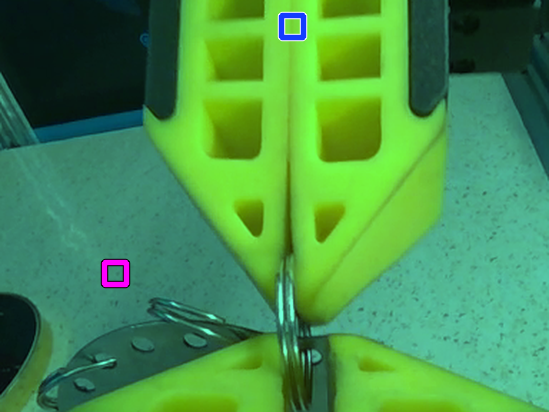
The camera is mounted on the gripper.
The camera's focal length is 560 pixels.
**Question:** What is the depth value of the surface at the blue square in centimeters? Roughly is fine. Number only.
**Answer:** 9

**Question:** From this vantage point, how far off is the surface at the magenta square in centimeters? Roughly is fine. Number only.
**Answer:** 50

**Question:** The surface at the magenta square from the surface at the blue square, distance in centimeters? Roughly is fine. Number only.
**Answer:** 44

